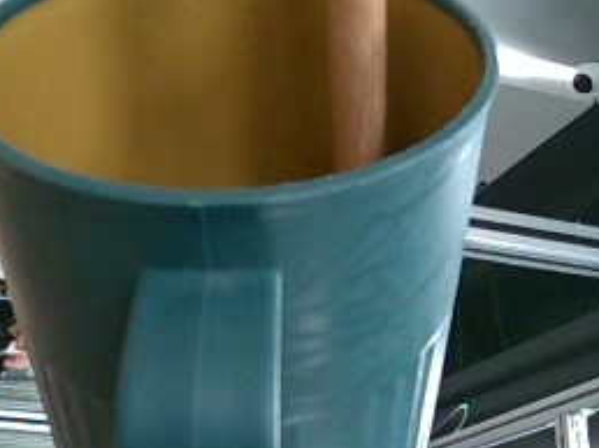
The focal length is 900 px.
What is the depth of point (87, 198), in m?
0.099
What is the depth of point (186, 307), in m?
0.101
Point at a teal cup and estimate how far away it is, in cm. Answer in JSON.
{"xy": [233, 302], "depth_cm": 10.1}
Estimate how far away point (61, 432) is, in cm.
13.1
